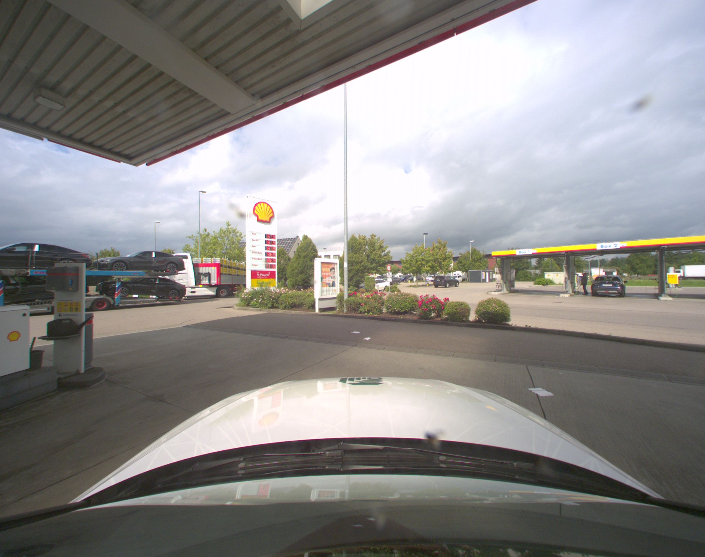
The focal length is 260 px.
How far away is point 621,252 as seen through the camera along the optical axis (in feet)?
63.4

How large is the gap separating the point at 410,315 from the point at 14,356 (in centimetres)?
951

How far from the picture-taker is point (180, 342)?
706 centimetres

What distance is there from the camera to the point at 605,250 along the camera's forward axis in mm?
20953

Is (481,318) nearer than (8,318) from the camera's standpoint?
No

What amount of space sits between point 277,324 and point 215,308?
370 inches

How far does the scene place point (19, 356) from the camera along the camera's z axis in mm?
3360

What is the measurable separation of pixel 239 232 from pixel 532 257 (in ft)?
192

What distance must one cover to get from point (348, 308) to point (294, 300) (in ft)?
11.7

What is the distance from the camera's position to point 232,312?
13514 millimetres

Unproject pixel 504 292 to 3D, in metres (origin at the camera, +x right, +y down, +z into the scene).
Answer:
(13.18, 1.37, 23.63)

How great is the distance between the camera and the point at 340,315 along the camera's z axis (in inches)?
442

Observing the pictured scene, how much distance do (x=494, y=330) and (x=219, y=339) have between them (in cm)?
783

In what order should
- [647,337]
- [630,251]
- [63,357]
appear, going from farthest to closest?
1. [630,251]
2. [647,337]
3. [63,357]

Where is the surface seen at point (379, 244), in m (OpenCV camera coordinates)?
(2.65, -3.70, 31.02)

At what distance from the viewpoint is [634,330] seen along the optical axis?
27.2ft

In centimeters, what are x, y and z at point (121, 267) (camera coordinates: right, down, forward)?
(-1435, -58, 1606)

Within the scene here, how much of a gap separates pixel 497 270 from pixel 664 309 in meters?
11.2

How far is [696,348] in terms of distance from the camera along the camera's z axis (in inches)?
213

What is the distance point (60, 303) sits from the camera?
13.8 ft

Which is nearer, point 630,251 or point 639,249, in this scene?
point 639,249

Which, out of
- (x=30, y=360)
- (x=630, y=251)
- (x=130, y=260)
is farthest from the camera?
(x=630, y=251)

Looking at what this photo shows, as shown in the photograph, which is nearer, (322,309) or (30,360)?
(30,360)
